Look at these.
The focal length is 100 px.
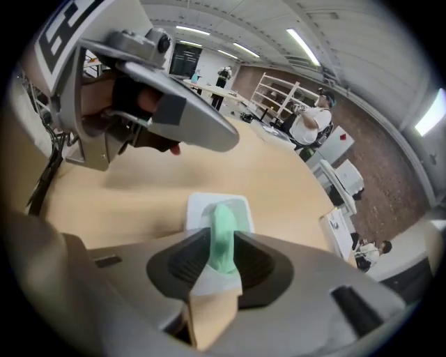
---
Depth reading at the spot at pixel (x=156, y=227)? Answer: 13.6 centimetres.
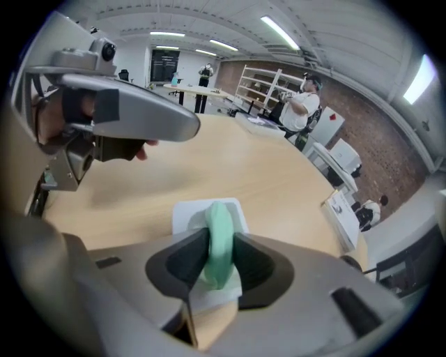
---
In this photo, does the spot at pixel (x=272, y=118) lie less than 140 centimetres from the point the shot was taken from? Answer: No.
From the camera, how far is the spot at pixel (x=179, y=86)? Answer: 119.3 centimetres.
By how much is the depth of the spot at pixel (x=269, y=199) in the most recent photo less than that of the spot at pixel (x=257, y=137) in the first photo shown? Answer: 25.3 centimetres.
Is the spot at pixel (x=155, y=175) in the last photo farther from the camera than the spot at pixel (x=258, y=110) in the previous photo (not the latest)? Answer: No.
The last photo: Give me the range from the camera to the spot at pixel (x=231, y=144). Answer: 35.6 centimetres.
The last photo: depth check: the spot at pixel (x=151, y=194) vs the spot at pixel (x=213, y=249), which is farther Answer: The spot at pixel (x=151, y=194).
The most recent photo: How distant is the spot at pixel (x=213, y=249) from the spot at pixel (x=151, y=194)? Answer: 15.2 centimetres.
